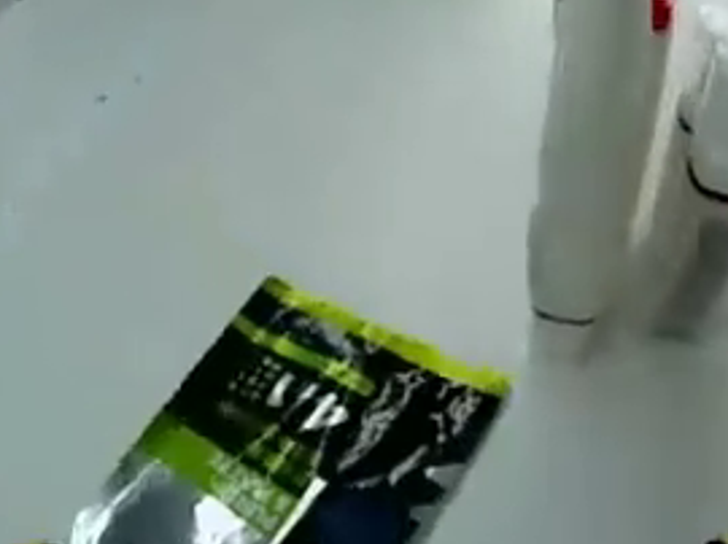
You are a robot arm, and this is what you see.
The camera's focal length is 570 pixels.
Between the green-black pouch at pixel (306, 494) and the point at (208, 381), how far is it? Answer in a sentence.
As the crow flies, the point at (208, 381) to the green-black pouch at pixel (306, 494) is 6.7 centimetres.
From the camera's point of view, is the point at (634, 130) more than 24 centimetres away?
Nope
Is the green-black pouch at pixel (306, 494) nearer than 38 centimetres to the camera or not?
Yep
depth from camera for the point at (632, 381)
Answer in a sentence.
The point at (632, 381) is at a depth of 20.2 centimetres.
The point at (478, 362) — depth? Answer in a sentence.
Measured from the camera, the point at (478, 362) is 21.8 centimetres away.
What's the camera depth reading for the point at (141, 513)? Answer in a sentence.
Along the camera's viewing axis, the point at (141, 513) is 19.3 centimetres out.
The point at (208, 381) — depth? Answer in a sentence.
Judging by eye, the point at (208, 381) is 22.9 centimetres from the camera.
